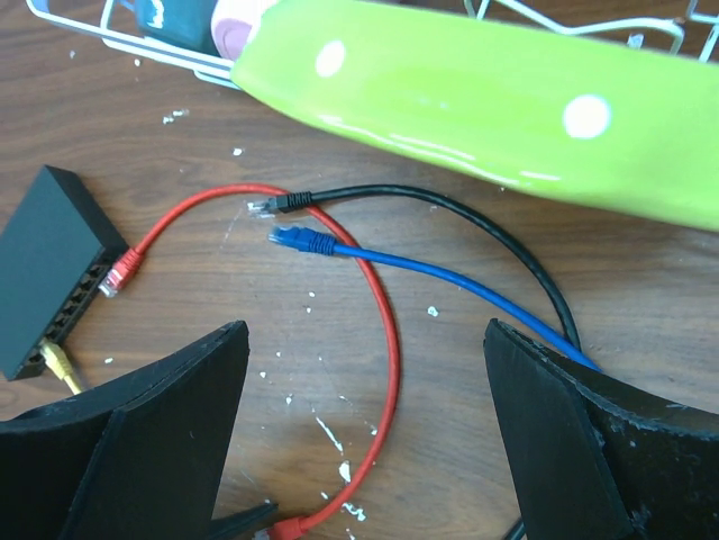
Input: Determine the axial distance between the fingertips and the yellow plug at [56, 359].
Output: I'd say 98 mm.
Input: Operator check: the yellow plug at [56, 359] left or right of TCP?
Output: Left, as far as I can tell.
